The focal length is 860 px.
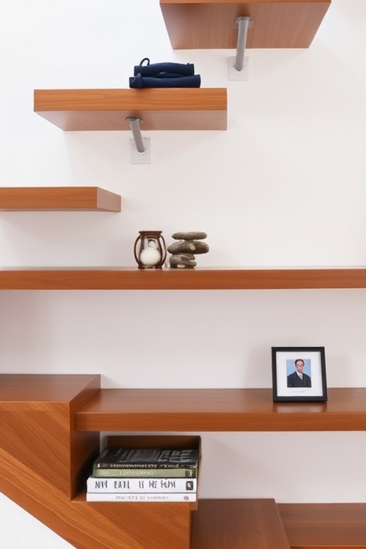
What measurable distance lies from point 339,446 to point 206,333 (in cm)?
48

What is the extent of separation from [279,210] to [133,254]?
1.39 ft

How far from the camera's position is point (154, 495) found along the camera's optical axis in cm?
201

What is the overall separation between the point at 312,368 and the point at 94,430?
61 cm

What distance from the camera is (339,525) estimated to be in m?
2.24

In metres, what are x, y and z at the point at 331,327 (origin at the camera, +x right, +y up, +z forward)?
(0.41, -0.15, 2.38)

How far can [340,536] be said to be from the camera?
84.8 inches

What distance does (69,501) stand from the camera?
6.54 ft

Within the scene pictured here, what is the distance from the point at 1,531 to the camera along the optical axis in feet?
6.61

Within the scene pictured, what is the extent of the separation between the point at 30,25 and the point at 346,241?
41.4 inches

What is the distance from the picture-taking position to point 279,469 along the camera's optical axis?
239 cm

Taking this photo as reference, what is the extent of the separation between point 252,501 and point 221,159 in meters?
0.95

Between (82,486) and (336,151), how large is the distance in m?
1.12

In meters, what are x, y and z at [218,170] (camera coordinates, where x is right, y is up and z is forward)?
(0.10, 0.29, 2.36)

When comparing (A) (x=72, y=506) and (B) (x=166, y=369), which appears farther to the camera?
(B) (x=166, y=369)

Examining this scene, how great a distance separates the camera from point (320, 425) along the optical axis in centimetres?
207

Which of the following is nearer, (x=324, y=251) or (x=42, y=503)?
(x=42, y=503)

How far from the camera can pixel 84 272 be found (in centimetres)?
204

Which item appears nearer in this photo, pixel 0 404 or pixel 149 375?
pixel 0 404

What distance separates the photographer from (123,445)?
7.74 feet

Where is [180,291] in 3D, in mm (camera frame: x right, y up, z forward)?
(-9, -48, 2377)
